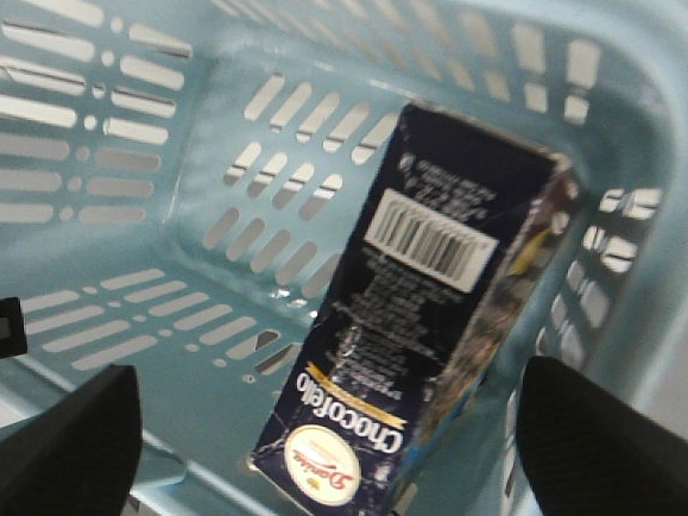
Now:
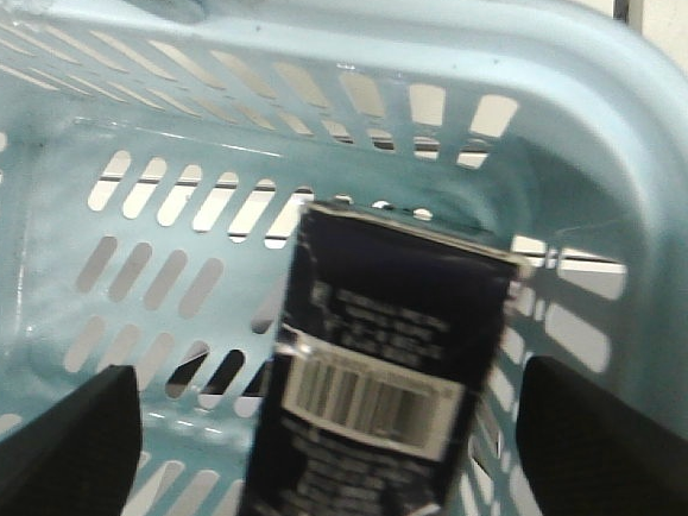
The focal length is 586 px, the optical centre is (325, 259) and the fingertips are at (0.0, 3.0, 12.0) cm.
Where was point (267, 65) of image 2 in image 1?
out of view
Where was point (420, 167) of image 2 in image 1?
[532, 118]
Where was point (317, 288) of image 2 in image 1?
[405, 157]
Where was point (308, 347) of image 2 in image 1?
[390, 198]
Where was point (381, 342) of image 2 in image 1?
[443, 201]
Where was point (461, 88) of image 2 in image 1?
[552, 28]
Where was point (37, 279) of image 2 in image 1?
[194, 170]
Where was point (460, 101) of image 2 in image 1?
[556, 45]
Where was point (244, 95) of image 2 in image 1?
[384, 31]
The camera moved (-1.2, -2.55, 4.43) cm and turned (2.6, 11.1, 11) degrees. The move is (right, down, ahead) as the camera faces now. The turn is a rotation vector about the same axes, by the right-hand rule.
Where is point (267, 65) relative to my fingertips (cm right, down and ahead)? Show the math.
In image 1: out of view, so can't triangulate
Depth ≈ 13.8 cm
Right of the camera = (x - centre x) · depth / focal length = (267 - 325) · 13.8 / 586 = -1.4 cm
Down from the camera = (y - centre y) · depth / focal length = (65 - 259) · 13.8 / 586 = -4.6 cm
From the fingertips = (right, down, depth) - fingertips = (-1.4, -4.6, 13.8) - (0.0, 3.0, 12.0) = (-1.4, -7.6, 1.8) cm
Would the fingertips close on that exact spot? no
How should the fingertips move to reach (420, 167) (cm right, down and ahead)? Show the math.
In image 1: (532, 118)
Lens distortion: small
With the camera's turn undone = (532, 118) rotated by (-2.6, -11.1, -11) degrees = (384, 127)
Parallax in y = 127 - 167 = -40 px
Pixels from centre = 127 - 259 = -132 px
Depth = (focal length · move down - pixels from centre · move ahead) / parallax = (586 · (-2.55) - (-132) · 4.43) / (-40) = (-1494.3 - (-584.76)) / (-40) = -909.54 / (-40) = 22.7 cm
Right of the camera = (x - centre x) · depth / focal length = (420 - 325) · 22.7 / 586 = 3.7 cm
Down from the camera = (y - centre y) · depth / focal length = (167 - 259) · 22.7 / 586 = -3.6 cm
From the fingertips = (right, down, depth) - fingertips = (3.7, -3.6, 22.7) - (0.0, 3.0, 12.0) = (3.7, -6.6, 10.7) cm
Would the fingertips close on that exact spot? no
